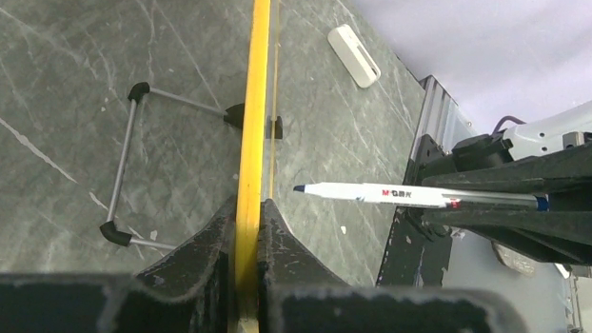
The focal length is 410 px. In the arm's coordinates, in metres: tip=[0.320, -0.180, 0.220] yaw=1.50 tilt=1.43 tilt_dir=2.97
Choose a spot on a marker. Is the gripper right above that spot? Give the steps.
Marker: pixel (405, 195)
Going straight down, the gripper lands at: (87, 295)
Error right in the picture ≈ 0.086 m
Error up in the picture ≈ 0.026 m
Picture right, in the arm's axes = (cos(yaw), sin(yaw)) = (cos(1.50), sin(1.50)) = (0.071, 0.997)
Picture up, in the arm's axes = (-sin(yaw), cos(yaw)) = (-0.997, 0.071)
Move = error right · picture right + error up · picture up = 0.086 · (0.071, 0.997) + 0.026 · (-0.997, 0.071) = (-0.020, 0.088) m
Goal = tip + move = (0.320, -0.180) + (-0.020, 0.088) = (0.300, -0.092) m
Distance to move = √((-0.020)² + 0.088²) = 0.090 m
Lined up (within 0.02 m)? 0.090 ≥ 0.02, so no
